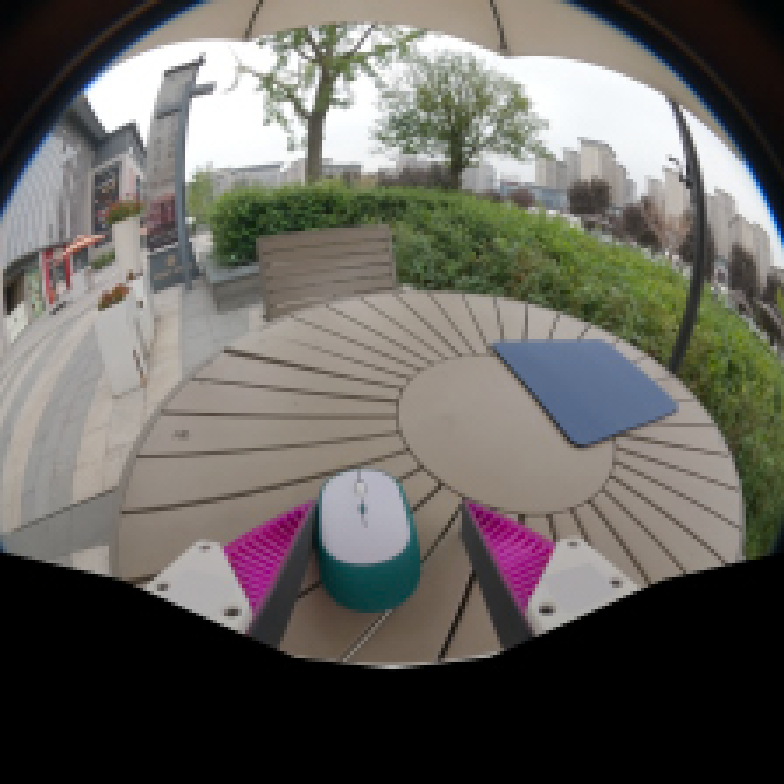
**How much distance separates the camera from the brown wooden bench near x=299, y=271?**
Roughly 88.8 centimeters.

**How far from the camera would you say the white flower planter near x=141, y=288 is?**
Roughly 194.0 centimeters.

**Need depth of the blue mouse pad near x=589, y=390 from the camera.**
Roughly 32.1 centimeters.

